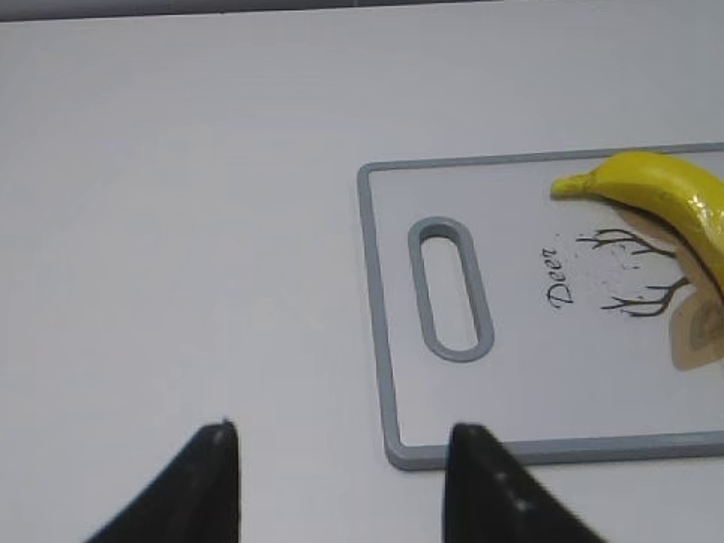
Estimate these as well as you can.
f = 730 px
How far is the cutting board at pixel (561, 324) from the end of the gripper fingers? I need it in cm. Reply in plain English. Around 32.8 cm to the cutting board.
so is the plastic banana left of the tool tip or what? No
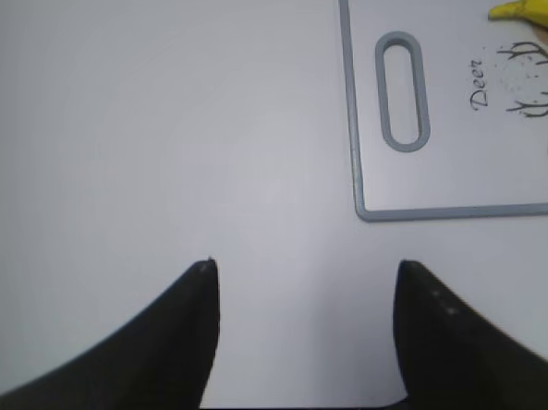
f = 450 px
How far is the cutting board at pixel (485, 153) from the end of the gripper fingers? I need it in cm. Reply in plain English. Around 30.6 cm to the cutting board.
